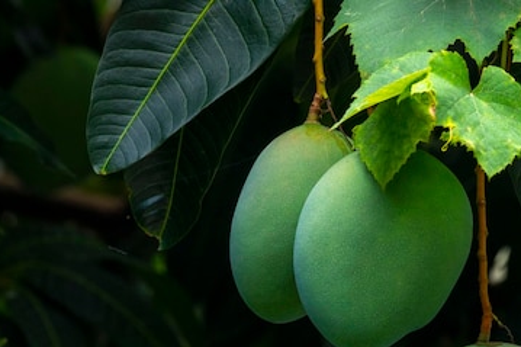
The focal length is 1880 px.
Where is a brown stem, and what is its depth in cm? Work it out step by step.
Location: (482, 256)
Opposite edges: (478, 164), (486, 341)
Size in pixels = sqrt((486 - 478)**2 + (341 - 164)**2) = 177 px
Actual size ~ 9.0 cm
Depth = focal length * actual size / size in pixels = 1880 * 9.0 / 177 = 95.6 cm
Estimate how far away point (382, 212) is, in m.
0.894
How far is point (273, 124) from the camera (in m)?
1.285
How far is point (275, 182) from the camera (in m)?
0.949
